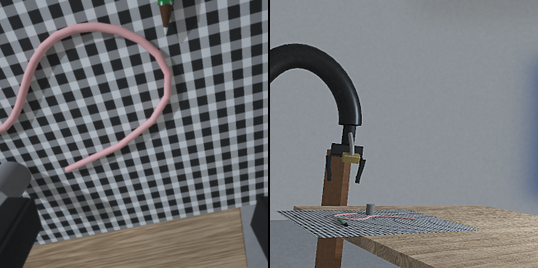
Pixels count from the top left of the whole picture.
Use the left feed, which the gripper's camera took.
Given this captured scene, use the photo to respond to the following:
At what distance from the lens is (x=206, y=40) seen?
0.531 feet

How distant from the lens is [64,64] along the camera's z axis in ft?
0.567

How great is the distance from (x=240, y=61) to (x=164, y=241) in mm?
199

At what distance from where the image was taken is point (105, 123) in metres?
0.194

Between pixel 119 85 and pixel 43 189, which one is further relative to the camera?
pixel 43 189

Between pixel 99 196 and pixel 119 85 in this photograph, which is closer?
pixel 119 85

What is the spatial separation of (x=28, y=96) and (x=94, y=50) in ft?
0.207

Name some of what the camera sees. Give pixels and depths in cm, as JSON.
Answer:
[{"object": "cylinder", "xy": [2, 186], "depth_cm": 18.7}]

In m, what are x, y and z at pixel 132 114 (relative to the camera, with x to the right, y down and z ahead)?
(-0.001, -0.016, 0.189)

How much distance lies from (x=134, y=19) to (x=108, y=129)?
85 millimetres

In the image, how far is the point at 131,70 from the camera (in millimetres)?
173

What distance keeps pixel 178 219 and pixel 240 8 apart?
19.6 centimetres

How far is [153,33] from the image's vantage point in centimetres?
16.1

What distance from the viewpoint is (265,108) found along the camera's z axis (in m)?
0.184

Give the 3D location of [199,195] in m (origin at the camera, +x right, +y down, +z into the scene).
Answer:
(0.063, 0.060, 0.228)

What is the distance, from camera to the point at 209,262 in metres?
0.277

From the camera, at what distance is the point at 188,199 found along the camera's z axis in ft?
0.756
